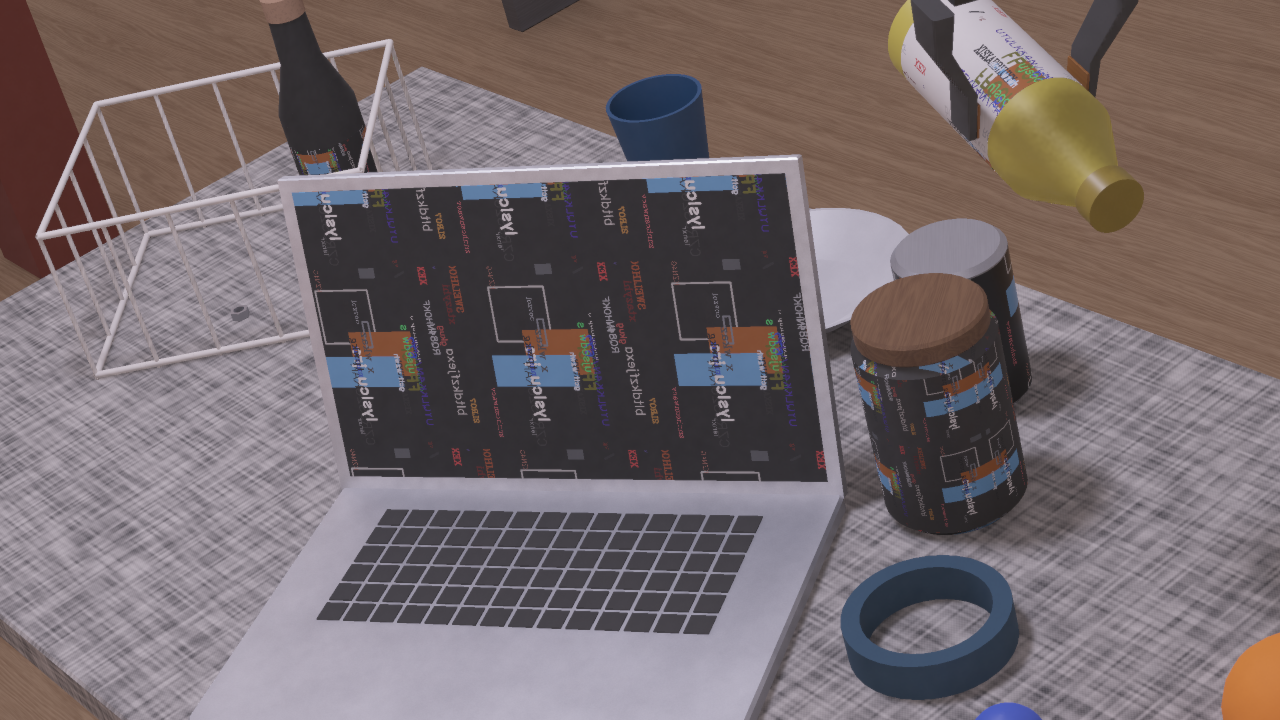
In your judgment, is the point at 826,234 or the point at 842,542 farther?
the point at 826,234

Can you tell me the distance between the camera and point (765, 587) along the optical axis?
1498mm

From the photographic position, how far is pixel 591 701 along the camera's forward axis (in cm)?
144.7

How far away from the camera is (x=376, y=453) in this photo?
1.675m

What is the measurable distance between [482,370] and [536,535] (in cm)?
11.2

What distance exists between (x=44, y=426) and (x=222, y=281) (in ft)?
0.666

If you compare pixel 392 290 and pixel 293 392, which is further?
pixel 293 392

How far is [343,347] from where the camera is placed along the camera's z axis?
1.654 m

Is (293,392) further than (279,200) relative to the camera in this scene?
No

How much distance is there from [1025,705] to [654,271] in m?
0.358

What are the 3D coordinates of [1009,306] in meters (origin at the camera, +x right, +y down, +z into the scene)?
(0.231, -0.033, 1.580)

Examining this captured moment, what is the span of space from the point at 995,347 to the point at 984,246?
12.2cm

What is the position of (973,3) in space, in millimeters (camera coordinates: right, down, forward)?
(172, -183, 1302)

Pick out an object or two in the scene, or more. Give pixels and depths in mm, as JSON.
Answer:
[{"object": "laptop", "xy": [554, 445], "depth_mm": 1621}, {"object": "nut", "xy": [240, 313], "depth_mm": 1947}]

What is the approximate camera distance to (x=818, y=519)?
154.2 centimetres

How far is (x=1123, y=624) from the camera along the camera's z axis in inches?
55.64

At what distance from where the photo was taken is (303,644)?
5.115 feet

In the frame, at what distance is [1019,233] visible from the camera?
3.170m
